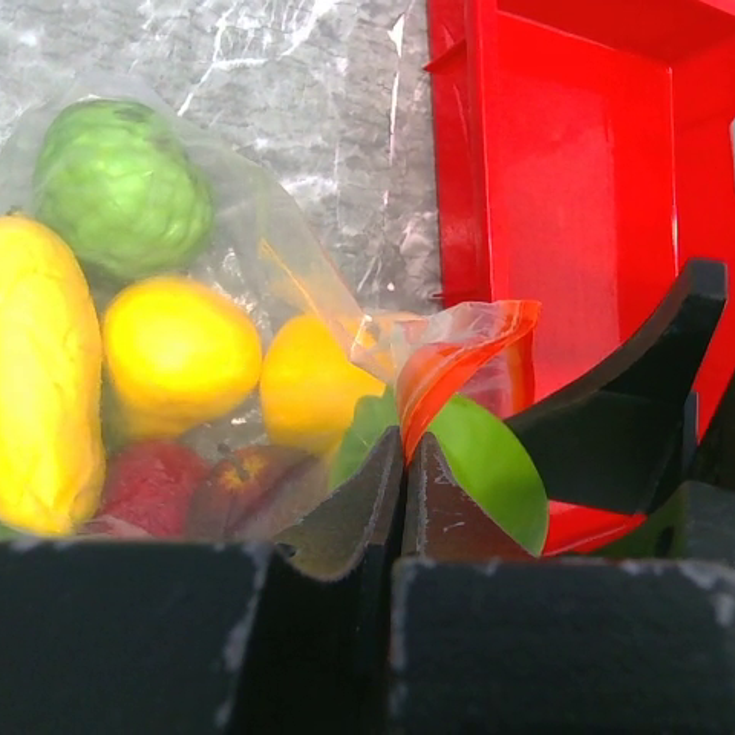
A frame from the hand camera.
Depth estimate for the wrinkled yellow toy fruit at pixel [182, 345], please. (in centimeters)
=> 25.1 centimetres
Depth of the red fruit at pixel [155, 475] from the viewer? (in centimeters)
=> 25.0 centimetres
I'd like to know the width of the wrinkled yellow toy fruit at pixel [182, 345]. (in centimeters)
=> 6.3 centimetres
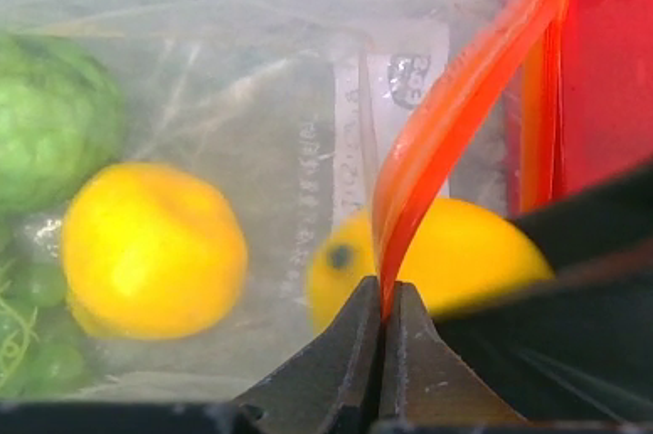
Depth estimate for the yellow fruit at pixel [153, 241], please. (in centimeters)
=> 23.5 centimetres
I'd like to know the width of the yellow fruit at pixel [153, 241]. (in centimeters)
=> 6.7 centimetres
